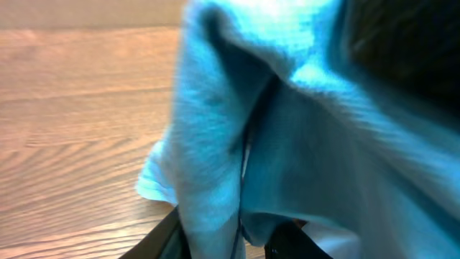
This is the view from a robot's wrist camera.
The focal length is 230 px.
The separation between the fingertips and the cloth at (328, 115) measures 0.062 metres.
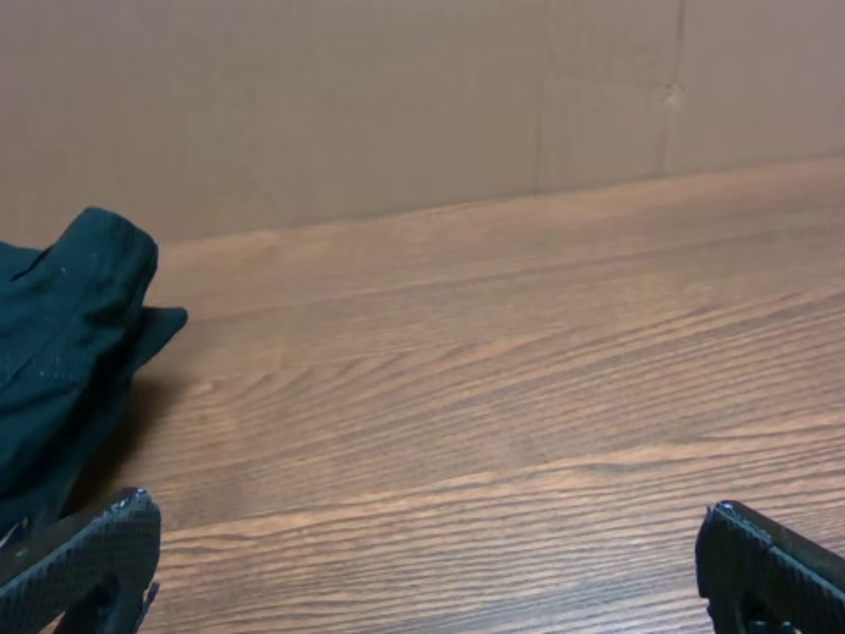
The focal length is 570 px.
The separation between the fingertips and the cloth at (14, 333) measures 0.252 metres.
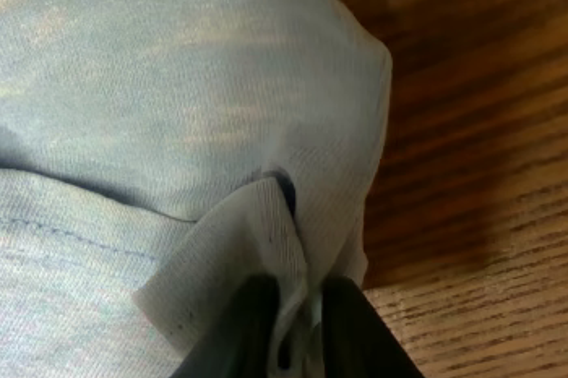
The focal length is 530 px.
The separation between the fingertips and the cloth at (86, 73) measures 0.055 metres.
